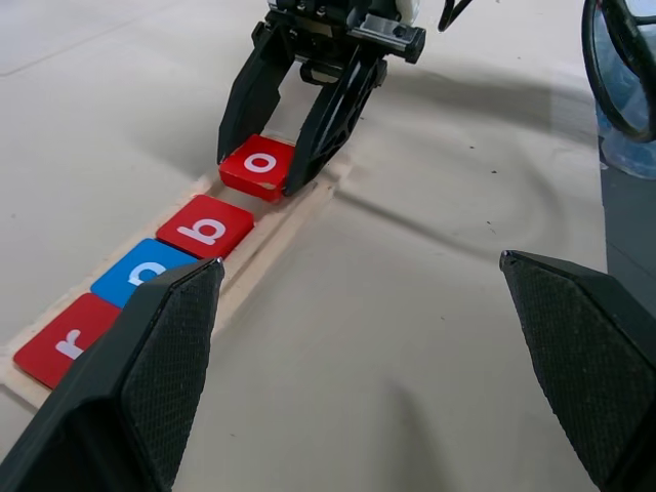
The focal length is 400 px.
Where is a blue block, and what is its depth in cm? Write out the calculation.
Location: (151, 256)
Endpoints: (97, 295), (173, 248)
Size in pixels = sqrt((173 - 97)^2 + (295 - 248)^2) = 89 px
Actual size: about 3.3 cm
Distance = focal length * actual size / size in pixels = 400 * 3.3 / 89 = 14.8 cm
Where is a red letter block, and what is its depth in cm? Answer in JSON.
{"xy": [256, 169], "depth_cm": 18.4}
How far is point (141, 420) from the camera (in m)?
0.061
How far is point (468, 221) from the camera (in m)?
0.199
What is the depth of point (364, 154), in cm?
23.3
